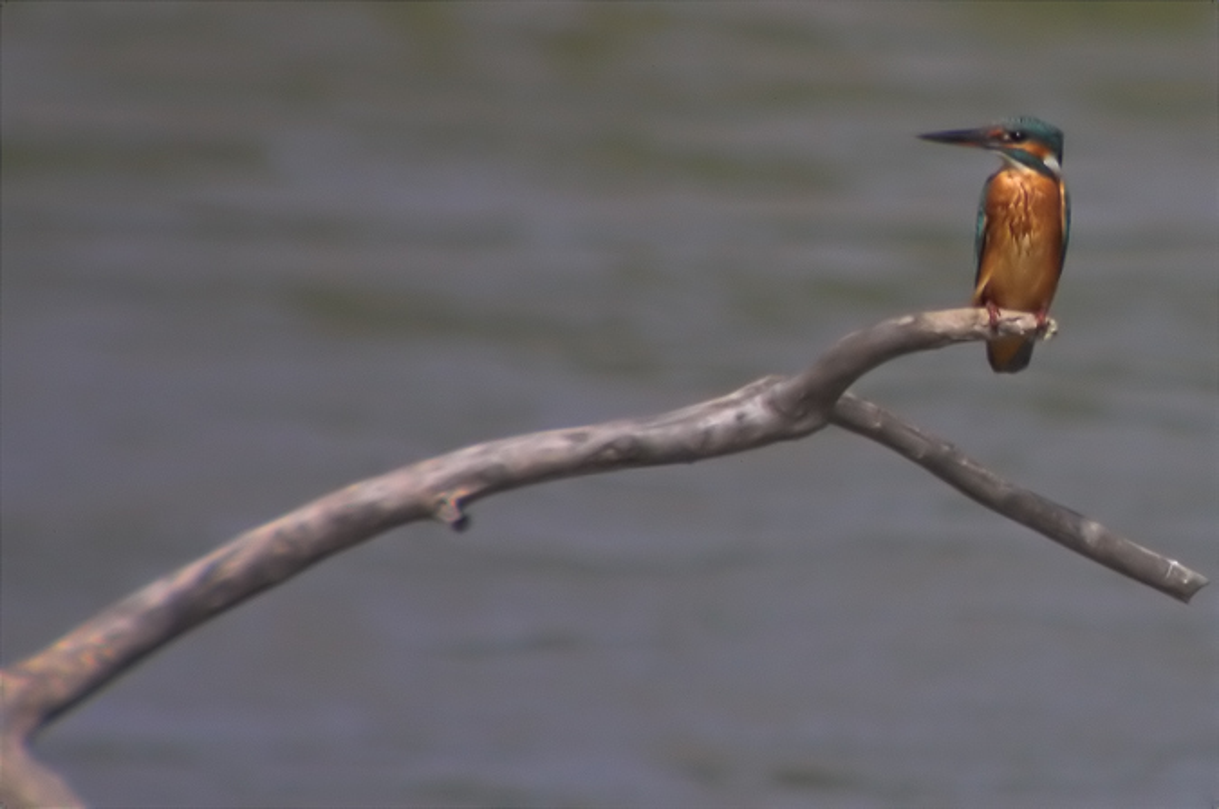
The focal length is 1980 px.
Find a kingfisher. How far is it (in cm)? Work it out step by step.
Pixel: (1017, 228)
Endpoints: (1017, 371), (1021, 116)
Span in pixels = √((1021 - 1017)² + (371 - 116)²) = 255 px
True span ≈ 12.0 cm
Depth = focal length × true span / span in pixels = 1980 × 12.0 / 255 = 93.2 cm
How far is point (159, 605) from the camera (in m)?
0.823
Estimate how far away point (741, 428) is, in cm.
85.0
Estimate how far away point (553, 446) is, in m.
0.840
